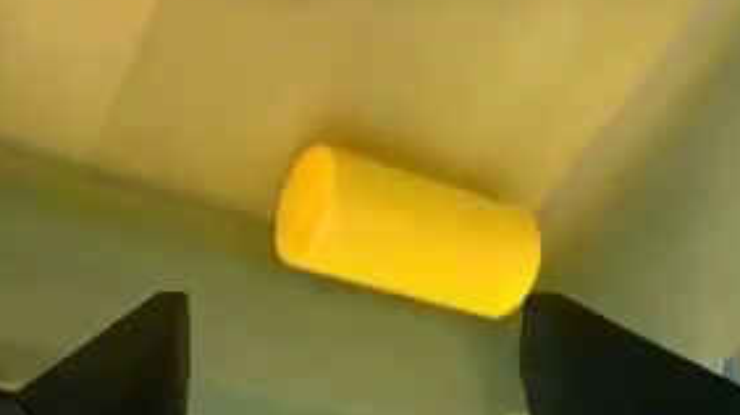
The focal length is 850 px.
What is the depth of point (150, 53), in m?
0.196
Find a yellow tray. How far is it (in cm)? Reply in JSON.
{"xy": [93, 45], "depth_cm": 19.3}
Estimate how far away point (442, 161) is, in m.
0.225
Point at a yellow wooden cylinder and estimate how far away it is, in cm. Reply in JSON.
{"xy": [384, 229], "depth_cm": 20.2}
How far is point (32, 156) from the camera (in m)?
0.207
